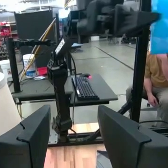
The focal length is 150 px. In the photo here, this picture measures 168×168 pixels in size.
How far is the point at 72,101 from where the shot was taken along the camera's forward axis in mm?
1120

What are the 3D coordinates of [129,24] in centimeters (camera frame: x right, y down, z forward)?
(9.2, -12.2, 32.6)

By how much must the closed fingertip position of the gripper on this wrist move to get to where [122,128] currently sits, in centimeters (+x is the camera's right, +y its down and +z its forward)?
(2.4, 0.1, -3.4)

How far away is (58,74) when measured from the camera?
643mm

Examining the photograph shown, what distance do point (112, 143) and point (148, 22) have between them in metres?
0.288

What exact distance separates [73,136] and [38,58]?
2.907 ft

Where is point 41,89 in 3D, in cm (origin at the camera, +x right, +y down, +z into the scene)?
(-32.4, 4.4, 111.0)

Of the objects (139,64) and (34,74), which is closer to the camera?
(139,64)

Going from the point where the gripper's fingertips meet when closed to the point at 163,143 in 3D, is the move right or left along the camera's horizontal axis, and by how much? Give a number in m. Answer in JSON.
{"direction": "right", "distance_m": 0.036}

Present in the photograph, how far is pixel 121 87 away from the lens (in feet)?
10.900

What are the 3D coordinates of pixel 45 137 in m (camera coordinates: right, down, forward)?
(-0.022, 0.032, 0.086)

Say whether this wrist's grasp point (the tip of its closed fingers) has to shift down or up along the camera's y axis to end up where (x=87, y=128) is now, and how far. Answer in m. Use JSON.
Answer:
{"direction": "down", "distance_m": 0.244}

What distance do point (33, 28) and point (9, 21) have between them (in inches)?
86.63

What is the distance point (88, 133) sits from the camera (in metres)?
0.844

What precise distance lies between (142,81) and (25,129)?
0.690 meters

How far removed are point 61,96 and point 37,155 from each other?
63.1 cm

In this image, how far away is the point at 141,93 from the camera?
720 millimetres

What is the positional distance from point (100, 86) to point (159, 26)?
1.037m

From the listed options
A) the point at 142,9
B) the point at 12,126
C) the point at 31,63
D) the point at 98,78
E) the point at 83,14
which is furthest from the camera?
the point at 98,78

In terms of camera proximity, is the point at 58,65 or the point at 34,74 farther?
the point at 34,74

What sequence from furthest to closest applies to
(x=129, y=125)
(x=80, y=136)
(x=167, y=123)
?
(x=167, y=123), (x=80, y=136), (x=129, y=125)

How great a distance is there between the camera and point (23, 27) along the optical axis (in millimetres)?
2904

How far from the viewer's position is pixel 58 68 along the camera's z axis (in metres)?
0.636

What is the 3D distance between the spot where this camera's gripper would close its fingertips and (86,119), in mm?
2323

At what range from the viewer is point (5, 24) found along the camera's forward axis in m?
4.397

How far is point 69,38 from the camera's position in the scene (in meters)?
0.474
